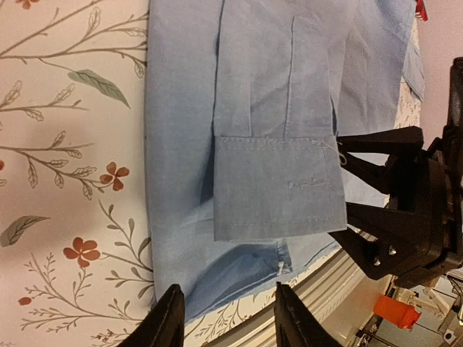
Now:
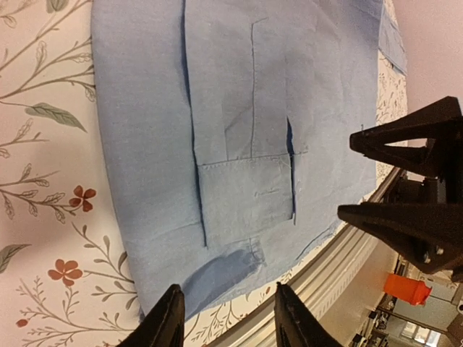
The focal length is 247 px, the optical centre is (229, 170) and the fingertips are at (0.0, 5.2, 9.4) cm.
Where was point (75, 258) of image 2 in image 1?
[95, 238]
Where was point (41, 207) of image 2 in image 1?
[68, 179]
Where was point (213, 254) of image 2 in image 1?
[236, 251]
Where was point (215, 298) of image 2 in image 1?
[229, 295]
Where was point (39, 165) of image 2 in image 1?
[74, 135]
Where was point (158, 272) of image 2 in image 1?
[181, 263]
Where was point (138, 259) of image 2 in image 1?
[163, 245]
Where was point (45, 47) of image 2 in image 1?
[99, 14]
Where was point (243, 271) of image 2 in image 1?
[265, 271]
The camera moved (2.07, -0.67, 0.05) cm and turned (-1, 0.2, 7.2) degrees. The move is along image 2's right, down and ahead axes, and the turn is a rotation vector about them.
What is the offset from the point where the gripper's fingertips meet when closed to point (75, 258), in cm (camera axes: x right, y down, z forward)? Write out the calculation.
Match in image 1: (95, 238)
Lens distortion: too large to triangulate
Estimated depth ≈ 11.6 cm
Right of the camera ≈ -8.8 cm
Down from the camera ≈ 5.0 cm
From the fingertips = (right, down, depth) - fingertips = (-8.8, 5.0, 11.6) - (0.0, 5.2, 9.4) = (-8.8, -0.2, 2.2) cm
Between the fingers? no
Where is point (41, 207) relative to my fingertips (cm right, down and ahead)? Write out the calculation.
Match in image 1: (68, 179)
Lens distortion: too large to triangulate
Estimated depth ≈ 10.2 cm
Right of the camera ≈ -9.8 cm
Down from the camera ≈ 2.0 cm
From the fingertips = (right, down, depth) - fingertips = (-9.8, 2.0, 10.2) - (0.0, 5.2, 9.4) = (-9.8, -3.2, 0.8) cm
Between the fingers? no
